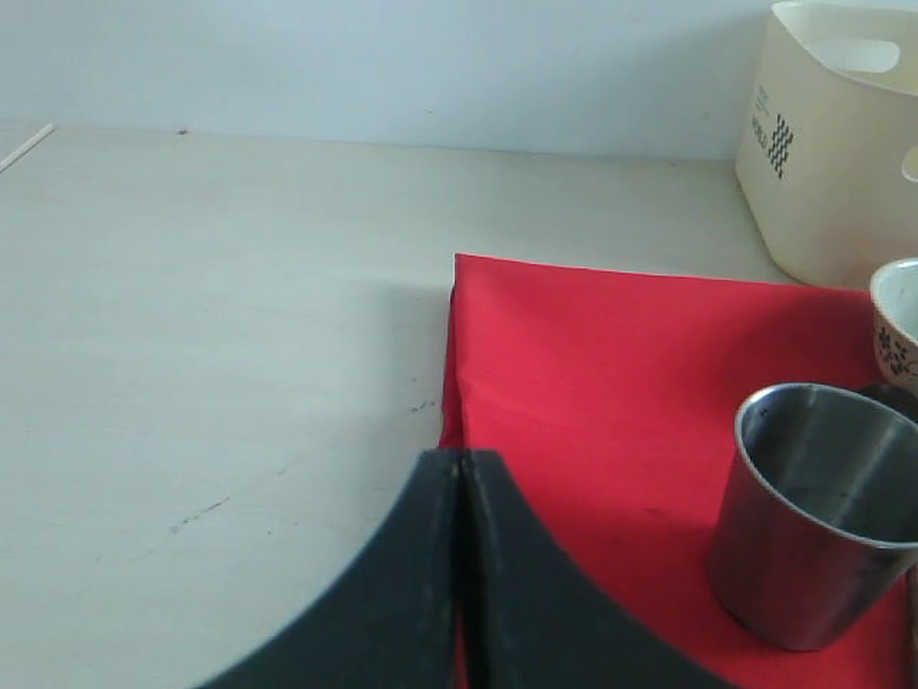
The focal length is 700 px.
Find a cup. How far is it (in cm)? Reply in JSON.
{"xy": [825, 503], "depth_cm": 29.8}
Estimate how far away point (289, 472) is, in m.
0.339
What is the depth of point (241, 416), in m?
0.368
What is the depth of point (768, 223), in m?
0.536
